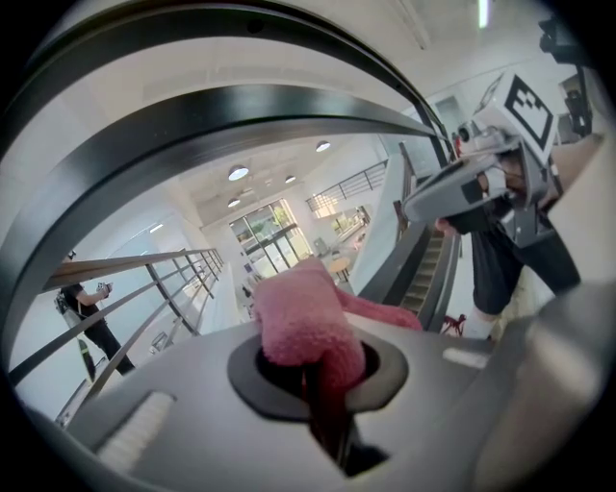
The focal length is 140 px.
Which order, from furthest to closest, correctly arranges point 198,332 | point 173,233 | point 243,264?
point 243,264 > point 173,233 > point 198,332

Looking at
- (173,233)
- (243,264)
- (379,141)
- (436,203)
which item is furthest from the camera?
(243,264)

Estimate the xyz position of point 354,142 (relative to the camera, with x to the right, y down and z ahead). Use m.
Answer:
(1.780, -3.813, 4.928)

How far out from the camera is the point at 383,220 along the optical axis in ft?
9.041

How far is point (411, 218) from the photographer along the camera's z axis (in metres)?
0.138

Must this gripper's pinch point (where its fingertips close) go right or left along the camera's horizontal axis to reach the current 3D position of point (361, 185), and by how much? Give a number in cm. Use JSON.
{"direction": "right", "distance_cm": 207.0}

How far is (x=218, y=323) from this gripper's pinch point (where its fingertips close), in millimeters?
1673

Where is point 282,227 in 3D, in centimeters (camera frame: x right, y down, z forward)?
(-135.1, -63.3, 723.5)

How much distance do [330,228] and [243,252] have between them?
4.498m

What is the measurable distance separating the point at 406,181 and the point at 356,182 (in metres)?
2.362

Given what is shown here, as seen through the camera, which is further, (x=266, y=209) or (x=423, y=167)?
(x=266, y=209)

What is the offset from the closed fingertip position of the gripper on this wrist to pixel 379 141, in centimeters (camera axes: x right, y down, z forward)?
(252.8, -359.2, 422.6)

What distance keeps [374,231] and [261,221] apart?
18.650 ft

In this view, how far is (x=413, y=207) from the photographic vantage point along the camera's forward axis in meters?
0.130

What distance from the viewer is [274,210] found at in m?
7.134

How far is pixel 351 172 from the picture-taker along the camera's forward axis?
547.9cm

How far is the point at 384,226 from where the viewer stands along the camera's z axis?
2.725 metres

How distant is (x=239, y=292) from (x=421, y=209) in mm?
7542

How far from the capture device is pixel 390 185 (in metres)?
3.093

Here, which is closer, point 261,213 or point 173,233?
point 173,233

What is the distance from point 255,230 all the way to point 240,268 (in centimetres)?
200.9

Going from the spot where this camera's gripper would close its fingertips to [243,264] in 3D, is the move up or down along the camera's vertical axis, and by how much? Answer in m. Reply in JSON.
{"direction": "down", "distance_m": 1.156}

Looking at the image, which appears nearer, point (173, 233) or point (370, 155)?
point (173, 233)

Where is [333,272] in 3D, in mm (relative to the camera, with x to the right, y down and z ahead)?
(989, 1337, 5763)

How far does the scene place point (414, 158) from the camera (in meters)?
3.795

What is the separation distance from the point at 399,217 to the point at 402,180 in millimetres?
1264

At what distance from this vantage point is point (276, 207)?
281.50 inches
